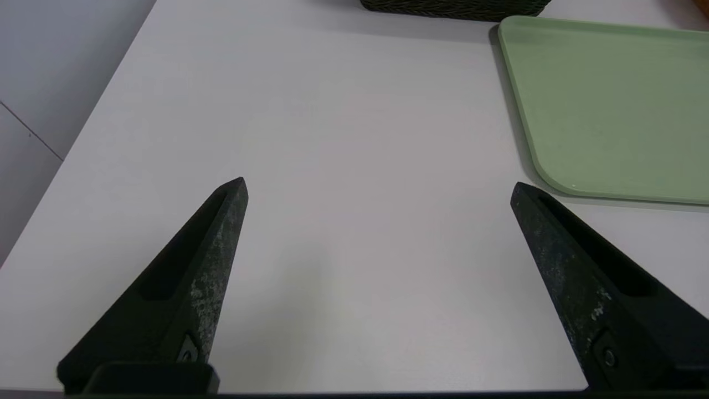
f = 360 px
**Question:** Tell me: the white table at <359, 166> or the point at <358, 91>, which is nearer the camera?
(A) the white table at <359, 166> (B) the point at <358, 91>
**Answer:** A

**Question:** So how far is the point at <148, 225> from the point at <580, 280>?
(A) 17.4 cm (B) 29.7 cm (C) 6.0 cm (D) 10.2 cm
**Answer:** B

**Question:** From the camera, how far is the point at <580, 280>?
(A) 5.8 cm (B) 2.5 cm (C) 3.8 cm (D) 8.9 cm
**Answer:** D

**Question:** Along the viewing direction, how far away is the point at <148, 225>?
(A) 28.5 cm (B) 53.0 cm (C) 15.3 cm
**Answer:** A

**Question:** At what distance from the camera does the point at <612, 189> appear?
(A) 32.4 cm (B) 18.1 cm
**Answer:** A

